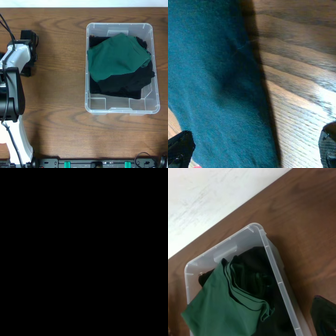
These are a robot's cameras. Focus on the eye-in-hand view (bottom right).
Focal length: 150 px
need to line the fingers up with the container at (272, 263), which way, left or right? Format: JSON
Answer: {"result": "right"}
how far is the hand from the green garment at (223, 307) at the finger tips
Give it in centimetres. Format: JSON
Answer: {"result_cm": 26.9}
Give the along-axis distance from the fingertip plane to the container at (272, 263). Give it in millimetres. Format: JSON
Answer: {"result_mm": 204}
